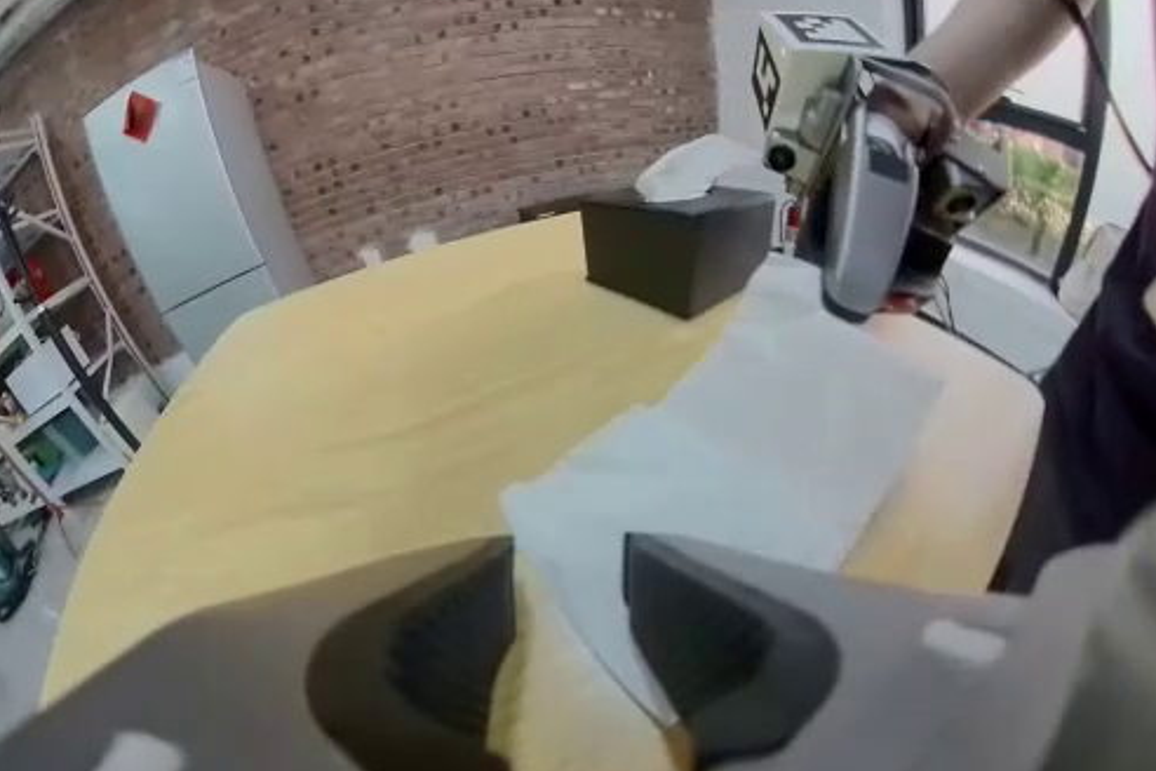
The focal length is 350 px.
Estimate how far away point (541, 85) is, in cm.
156.9
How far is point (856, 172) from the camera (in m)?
0.110
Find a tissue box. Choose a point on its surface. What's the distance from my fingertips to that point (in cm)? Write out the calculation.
Where the fingertips would meet: pixel (589, 525), depth ~ 11.0 cm
Tissue box: pixel (677, 247), depth ~ 20.8 cm
Ahead = object depth - fingertip depth = 20.8 - 11.0 = 9.8 cm
Right of the fingertips ~ 6.2 cm
Down from the fingertips ~ -12.4 cm
Total distance = sqrt(ahead**2 + right**2 + down**2) = sqrt(9.8**2 + 6.2**2 + (-12.4)**2) = 17.0 cm
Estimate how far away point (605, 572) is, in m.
0.121
